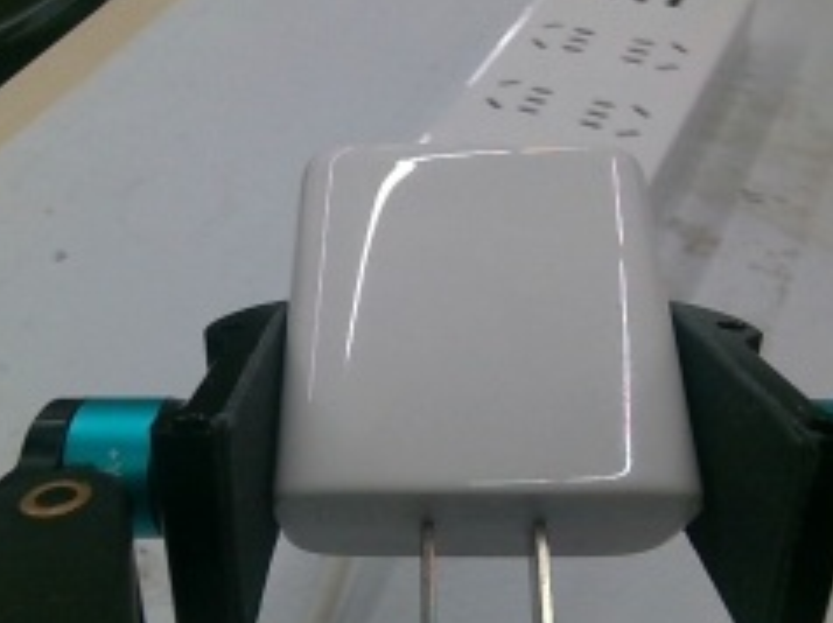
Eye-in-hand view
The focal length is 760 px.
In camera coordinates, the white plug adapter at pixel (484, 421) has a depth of 3.6 in.
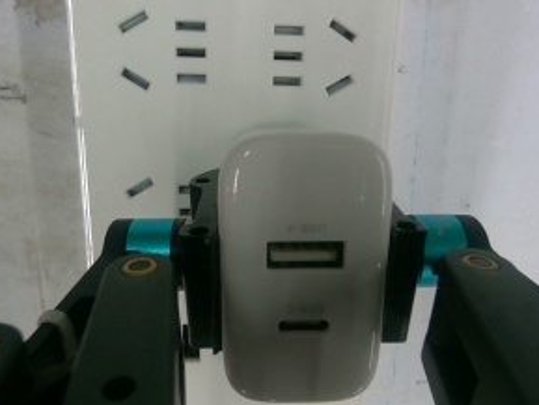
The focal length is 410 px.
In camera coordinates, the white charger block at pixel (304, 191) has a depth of 3.1 in.
